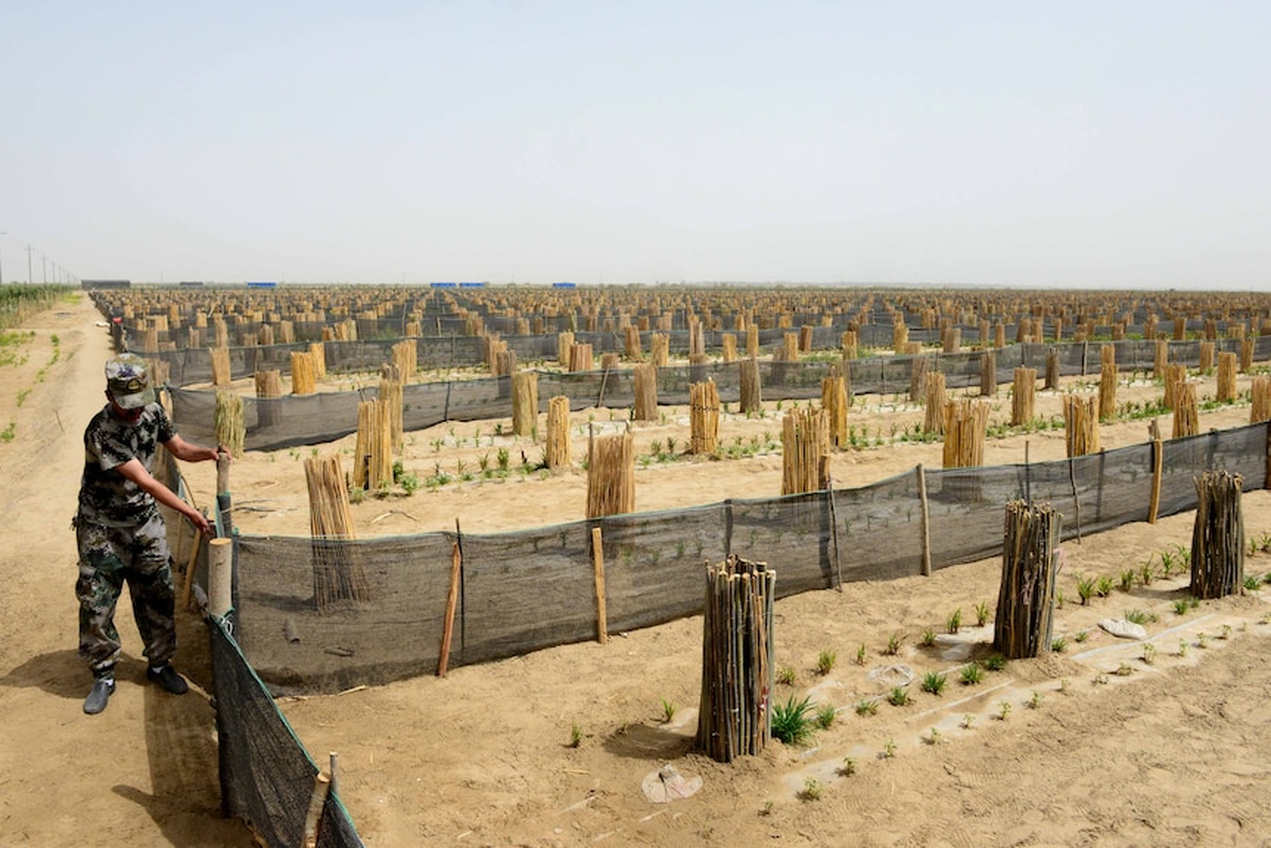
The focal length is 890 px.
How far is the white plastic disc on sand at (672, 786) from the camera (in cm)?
473.4
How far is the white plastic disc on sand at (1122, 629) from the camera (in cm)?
680.1
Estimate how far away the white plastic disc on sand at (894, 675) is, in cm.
608.2
